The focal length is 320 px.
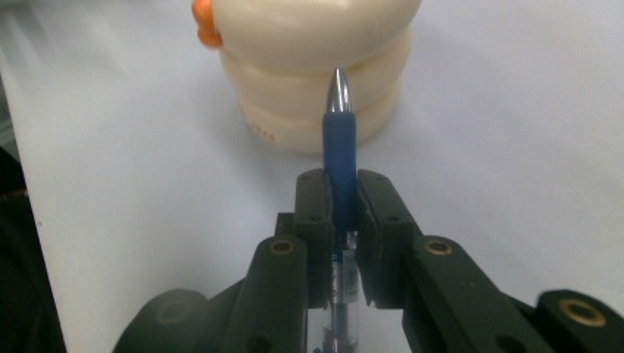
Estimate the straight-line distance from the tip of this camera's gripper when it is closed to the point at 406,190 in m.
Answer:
0.084

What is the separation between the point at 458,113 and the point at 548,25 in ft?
0.363

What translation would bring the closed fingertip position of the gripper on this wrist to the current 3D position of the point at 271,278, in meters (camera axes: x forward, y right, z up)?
(-0.053, -0.016, -0.013)

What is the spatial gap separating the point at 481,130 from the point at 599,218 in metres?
0.075

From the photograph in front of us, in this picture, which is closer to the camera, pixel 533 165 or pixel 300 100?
pixel 300 100

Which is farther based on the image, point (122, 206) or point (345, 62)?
point (122, 206)

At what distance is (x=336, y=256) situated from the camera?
89 millimetres

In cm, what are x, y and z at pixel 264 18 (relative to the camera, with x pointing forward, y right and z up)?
(12.1, -1.8, 6.0)

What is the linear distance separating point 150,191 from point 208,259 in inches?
2.34

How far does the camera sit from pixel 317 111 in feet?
0.513

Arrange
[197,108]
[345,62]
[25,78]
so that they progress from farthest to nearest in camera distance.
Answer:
[25,78]
[197,108]
[345,62]

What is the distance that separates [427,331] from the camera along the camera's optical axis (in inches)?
2.38

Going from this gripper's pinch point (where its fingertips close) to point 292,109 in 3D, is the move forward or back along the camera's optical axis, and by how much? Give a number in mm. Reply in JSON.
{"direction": "forward", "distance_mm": 44}

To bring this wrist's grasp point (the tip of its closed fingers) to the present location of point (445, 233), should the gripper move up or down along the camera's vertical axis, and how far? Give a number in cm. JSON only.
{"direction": "down", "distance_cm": 2.4}

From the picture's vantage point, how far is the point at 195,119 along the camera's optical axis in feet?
0.718

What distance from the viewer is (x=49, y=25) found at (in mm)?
286

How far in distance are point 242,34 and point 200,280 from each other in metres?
0.122

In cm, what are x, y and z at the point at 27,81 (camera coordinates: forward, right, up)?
(25.1, -22.5, 7.5)

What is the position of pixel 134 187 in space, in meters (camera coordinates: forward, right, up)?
(0.197, -0.109, -0.007)

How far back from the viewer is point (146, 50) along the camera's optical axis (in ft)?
0.845

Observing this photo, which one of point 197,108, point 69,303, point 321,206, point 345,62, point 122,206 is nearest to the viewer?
point 321,206

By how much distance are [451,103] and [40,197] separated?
268 millimetres

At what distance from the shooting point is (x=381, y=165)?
0.191m

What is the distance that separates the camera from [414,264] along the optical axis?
6.7 centimetres

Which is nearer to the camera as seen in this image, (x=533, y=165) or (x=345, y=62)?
(x=345, y=62)

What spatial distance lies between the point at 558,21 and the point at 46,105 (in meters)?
0.385

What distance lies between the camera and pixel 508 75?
21.5 cm
